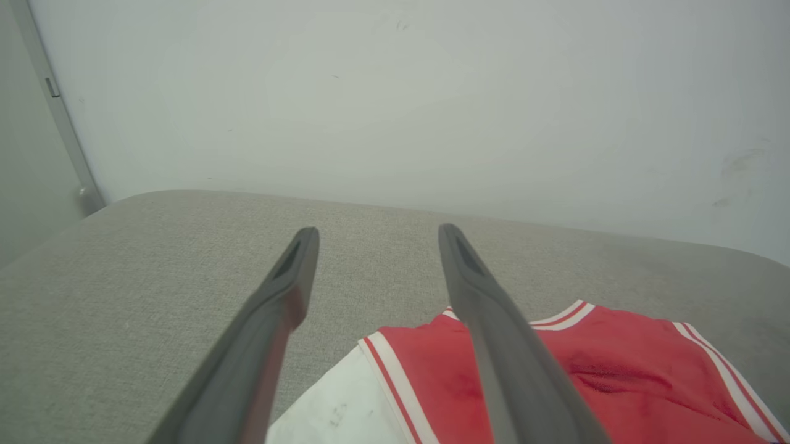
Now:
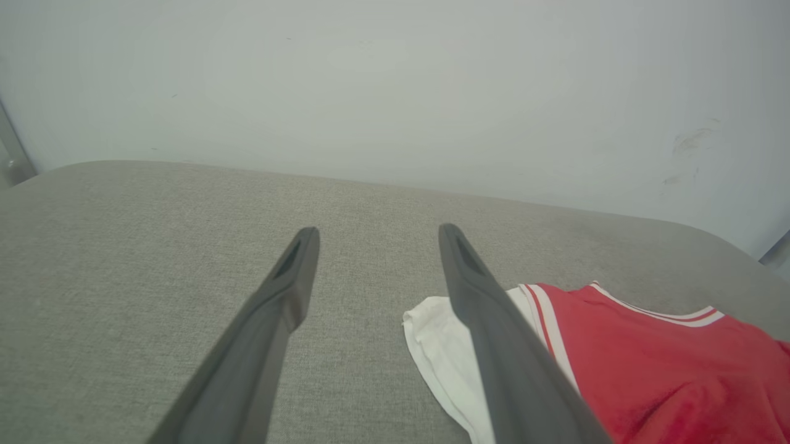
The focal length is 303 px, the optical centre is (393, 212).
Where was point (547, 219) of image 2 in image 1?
[594, 246]
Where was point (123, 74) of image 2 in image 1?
[186, 111]
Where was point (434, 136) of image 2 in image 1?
[472, 163]
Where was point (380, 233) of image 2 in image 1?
[429, 261]
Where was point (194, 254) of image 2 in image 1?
[261, 280]
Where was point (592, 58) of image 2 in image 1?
[632, 83]
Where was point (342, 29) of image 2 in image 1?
[386, 66]
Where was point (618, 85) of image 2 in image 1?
[660, 108]
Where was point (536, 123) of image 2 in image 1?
[575, 147]
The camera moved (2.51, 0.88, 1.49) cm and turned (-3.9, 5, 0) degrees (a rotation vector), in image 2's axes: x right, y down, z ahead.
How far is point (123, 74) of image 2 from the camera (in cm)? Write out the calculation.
In image 1: (186, 111)
Lens distortion: too large to triangulate
Estimated depth ≈ 50.4 cm
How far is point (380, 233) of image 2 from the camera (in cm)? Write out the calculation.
In image 1: (429, 261)
Lens distortion: small
Without the rotation = (429, 261) rotated by (3.9, -5, 0) degrees = (402, 240)
Shift in x = 402 − 380 = 22 px
Pixels from centre = 402 − 393 = 9 px
Depth = (focal length × move right − pixels from centre × move ahead) ÷ shift = (303 × 2.51 − 9 × 1.49) ÷ 22 = (760.53 − 13.41) ÷ 22 = 747.12 ÷ 22 = 34.0 cm
